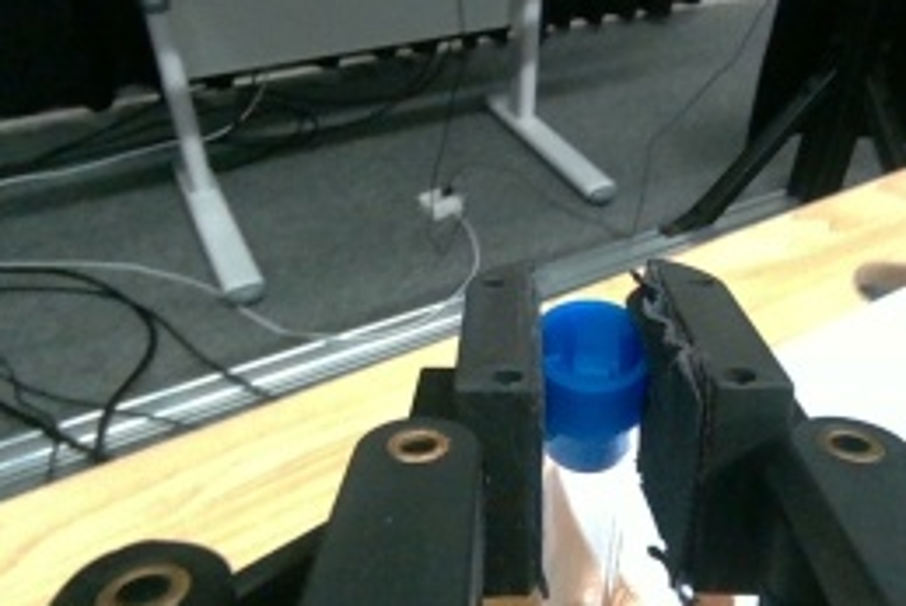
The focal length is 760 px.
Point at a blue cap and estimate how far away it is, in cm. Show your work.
Pixel: (592, 345)
Edge pixels: (594, 303), (594, 471)
Size in the image = 471 - 303 = 168 px
Real size ~ 2.1 cm
Depth = focal length * real size / size in the image = 760 * 2.1 / 168 = 9.5 cm
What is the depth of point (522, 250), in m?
1.458
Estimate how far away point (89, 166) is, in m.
1.628
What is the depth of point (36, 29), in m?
1.648
